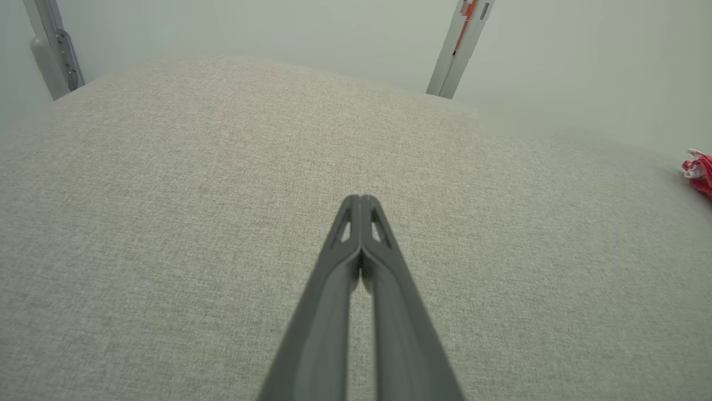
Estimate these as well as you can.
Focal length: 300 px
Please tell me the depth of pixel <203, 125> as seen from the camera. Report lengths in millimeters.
I'd estimate 267mm.

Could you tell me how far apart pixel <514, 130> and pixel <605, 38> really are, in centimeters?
That's roughly 54.1cm.

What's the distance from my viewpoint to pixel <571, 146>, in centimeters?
41.3cm, roughly.

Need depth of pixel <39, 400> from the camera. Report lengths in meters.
Around 0.122m.

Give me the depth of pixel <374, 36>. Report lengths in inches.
27.2in.

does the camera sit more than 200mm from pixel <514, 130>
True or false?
True

